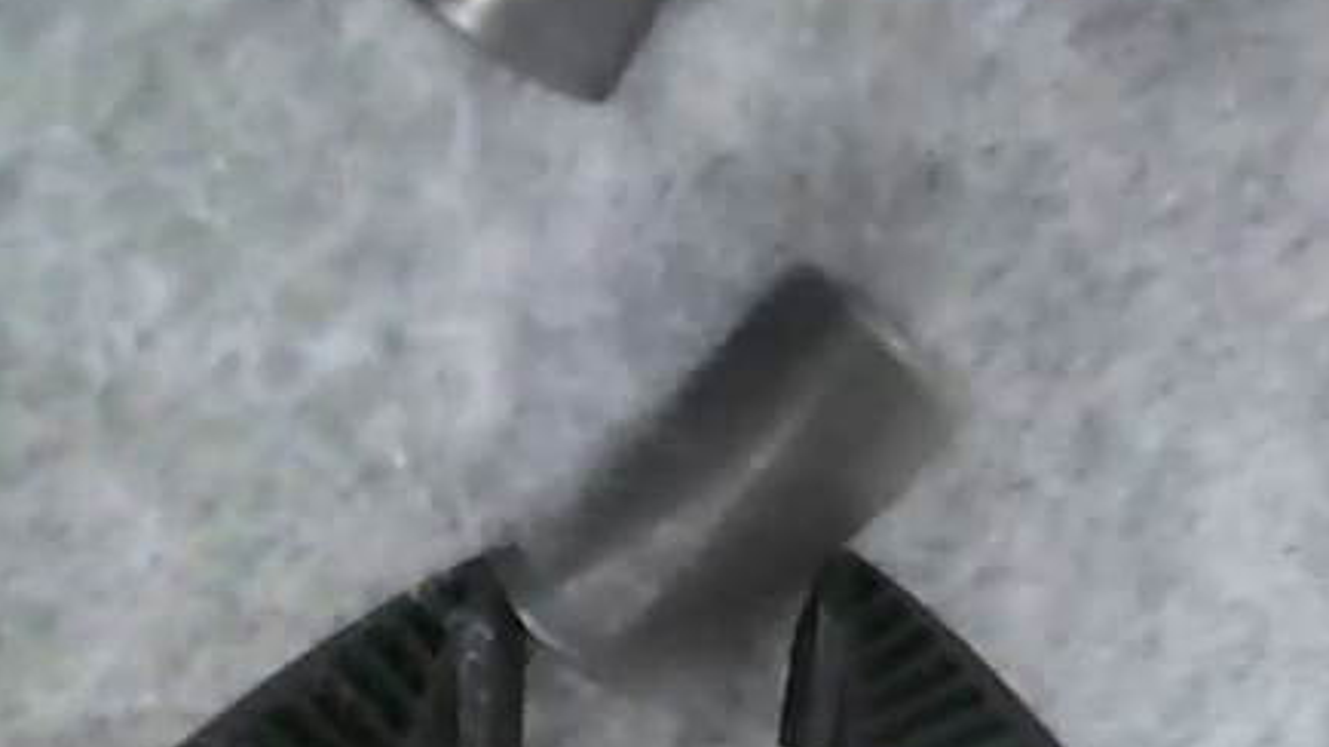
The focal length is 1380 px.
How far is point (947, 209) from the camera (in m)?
0.12
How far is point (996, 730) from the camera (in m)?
0.10
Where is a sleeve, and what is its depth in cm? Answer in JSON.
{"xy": [751, 448], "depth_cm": 10.3}
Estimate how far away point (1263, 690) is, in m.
0.15
